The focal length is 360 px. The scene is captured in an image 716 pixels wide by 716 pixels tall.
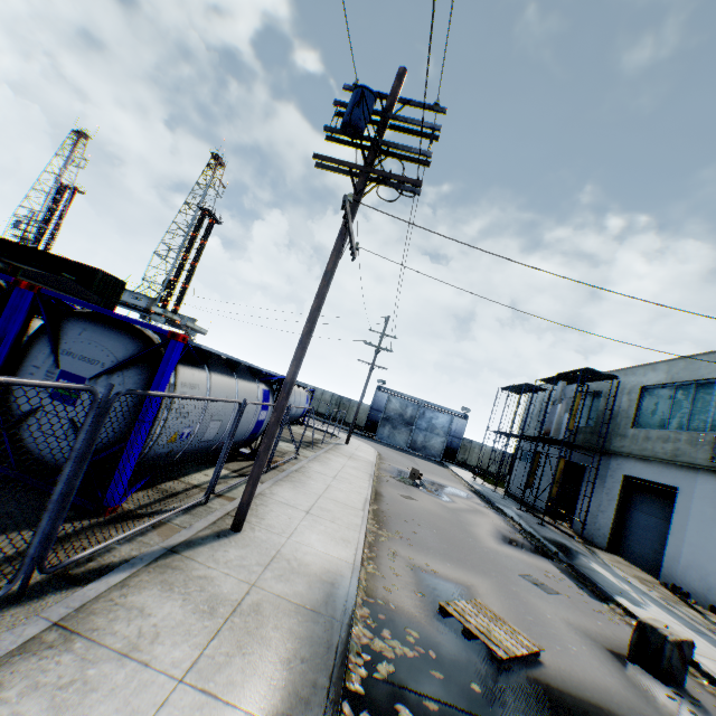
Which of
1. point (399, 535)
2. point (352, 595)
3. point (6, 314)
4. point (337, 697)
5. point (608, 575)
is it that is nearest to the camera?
point (337, 697)

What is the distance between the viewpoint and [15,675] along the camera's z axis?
9.18 feet

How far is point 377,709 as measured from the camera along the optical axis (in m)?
3.90

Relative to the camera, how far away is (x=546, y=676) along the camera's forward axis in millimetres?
5637

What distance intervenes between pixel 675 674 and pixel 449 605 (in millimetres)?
4560

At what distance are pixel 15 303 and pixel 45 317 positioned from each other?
0.62 m

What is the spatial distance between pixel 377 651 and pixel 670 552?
16.3 m

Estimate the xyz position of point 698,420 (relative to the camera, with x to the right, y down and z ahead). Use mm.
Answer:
(14593, 2660, 15336)

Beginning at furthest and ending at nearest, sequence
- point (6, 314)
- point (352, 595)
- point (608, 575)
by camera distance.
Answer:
point (608, 575) > point (6, 314) > point (352, 595)

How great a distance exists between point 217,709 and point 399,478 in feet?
58.3

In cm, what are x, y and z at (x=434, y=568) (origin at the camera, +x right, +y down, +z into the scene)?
(182, 500, 849)

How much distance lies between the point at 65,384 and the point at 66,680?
2.41 metres

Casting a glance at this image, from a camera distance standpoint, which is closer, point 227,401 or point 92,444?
point 92,444

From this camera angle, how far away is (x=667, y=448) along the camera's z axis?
16.2 m

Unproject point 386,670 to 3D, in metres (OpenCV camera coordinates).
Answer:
(0.36, 3.95, 4.52)

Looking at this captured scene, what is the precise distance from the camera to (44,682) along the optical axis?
9.23 ft

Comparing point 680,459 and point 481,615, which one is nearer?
point 481,615

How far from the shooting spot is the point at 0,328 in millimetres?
6129

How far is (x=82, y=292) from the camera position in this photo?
13148 mm

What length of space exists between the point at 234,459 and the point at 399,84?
35.7ft

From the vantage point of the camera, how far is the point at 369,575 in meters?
7.01

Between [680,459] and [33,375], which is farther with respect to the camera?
[680,459]

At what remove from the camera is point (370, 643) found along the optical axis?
194 inches
